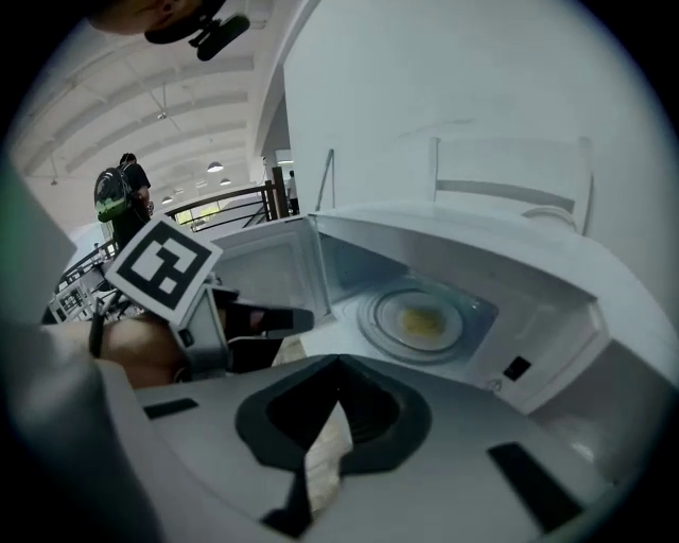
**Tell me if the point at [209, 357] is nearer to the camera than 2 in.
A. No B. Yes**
A.

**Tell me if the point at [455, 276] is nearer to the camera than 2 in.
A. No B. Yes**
A.

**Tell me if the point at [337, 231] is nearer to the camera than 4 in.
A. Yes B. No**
B.

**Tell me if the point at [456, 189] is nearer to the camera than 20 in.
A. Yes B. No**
A.

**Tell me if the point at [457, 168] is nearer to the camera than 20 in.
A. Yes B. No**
A.

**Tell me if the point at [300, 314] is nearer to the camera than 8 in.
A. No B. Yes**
B.

